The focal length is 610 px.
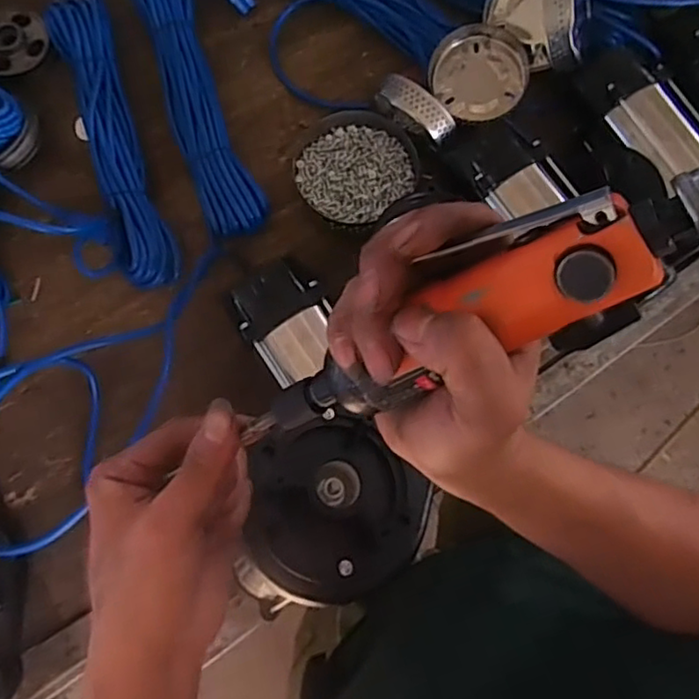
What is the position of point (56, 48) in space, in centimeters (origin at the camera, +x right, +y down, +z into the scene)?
(-33.8, -35.0, 68.7)

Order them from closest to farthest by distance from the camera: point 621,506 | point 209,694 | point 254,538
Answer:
1. point 621,506
2. point 254,538
3. point 209,694

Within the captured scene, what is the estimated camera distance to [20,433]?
65.7cm

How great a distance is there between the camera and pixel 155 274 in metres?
0.63

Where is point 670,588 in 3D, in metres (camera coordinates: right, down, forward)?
(0.161, 0.117, 0.311)

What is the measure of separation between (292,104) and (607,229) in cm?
58.0

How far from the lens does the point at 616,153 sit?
1.987ft

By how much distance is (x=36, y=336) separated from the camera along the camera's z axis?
26.01 inches

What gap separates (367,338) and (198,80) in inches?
21.58

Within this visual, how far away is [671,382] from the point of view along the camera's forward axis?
1.49 meters

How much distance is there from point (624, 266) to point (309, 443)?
25.4cm

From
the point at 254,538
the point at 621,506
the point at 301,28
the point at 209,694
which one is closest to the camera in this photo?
the point at 621,506

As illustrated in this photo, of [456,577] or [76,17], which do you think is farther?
[76,17]

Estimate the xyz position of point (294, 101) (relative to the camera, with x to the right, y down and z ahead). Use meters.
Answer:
(-0.065, -0.296, 0.694)

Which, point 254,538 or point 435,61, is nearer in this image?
point 254,538

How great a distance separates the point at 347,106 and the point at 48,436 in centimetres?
47.2

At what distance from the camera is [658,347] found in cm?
150.8

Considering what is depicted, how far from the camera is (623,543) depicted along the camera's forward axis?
0.30 metres

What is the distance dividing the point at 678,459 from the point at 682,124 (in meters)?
1.16

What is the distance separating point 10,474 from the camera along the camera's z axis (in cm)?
65.3

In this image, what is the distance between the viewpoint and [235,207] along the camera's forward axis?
62.8 centimetres

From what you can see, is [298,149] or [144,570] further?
[298,149]

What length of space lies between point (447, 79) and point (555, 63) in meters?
0.12
